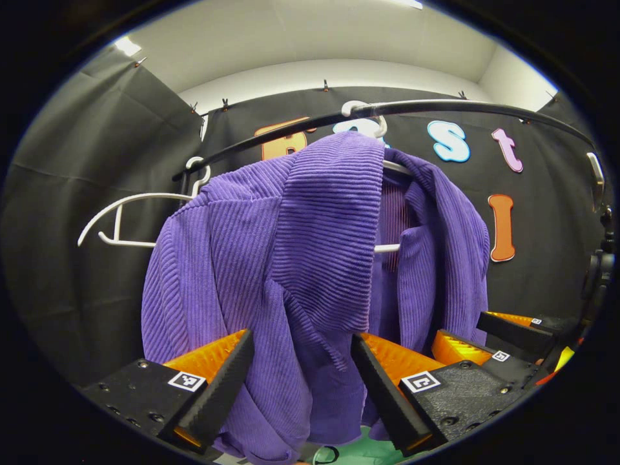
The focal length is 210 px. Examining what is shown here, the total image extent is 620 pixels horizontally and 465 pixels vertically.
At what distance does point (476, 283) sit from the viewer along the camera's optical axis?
0.148m

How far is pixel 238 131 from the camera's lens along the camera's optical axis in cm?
86.3

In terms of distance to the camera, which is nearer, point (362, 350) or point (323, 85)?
point (362, 350)

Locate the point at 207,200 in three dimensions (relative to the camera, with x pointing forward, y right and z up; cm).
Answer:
(13.0, -7.1, 2.6)

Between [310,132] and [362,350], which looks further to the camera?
[310,132]

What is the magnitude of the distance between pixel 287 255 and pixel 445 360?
0.133m

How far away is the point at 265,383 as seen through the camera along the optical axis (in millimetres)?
112

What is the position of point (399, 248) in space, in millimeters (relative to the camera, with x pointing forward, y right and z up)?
(185, 86, -17)

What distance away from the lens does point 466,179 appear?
0.614 m

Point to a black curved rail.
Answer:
(462, 108)

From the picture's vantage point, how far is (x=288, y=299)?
0.134 metres

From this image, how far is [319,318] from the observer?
5.08 inches

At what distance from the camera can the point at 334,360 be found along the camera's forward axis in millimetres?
131

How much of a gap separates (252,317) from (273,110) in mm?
1042

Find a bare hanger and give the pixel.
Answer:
[119, 206]

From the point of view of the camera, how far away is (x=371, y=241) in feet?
0.385

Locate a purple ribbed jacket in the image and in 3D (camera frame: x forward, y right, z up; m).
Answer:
[307,258], at (0.132, -0.002, -0.019)

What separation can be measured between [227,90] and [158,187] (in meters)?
0.898

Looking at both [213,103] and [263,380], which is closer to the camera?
[263,380]

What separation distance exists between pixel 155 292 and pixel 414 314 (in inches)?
8.91
